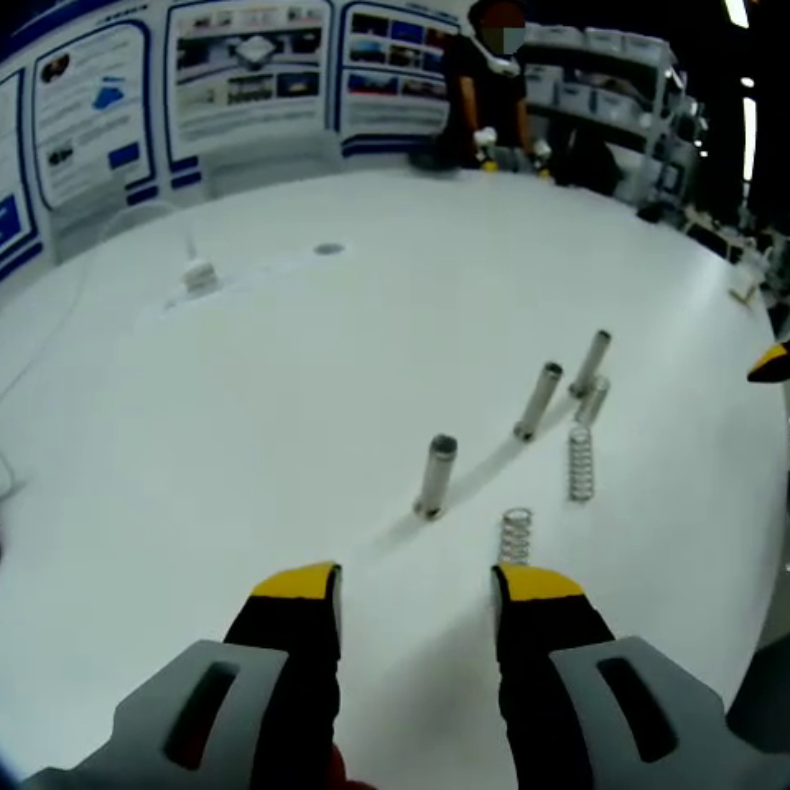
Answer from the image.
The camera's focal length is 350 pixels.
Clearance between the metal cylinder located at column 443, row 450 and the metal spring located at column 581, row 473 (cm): 8.1
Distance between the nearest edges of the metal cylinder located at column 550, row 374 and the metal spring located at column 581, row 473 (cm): 2.8
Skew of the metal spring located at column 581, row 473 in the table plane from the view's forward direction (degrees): 15
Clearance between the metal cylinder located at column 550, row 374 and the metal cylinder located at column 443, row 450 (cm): 7.4
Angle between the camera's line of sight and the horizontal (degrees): 45
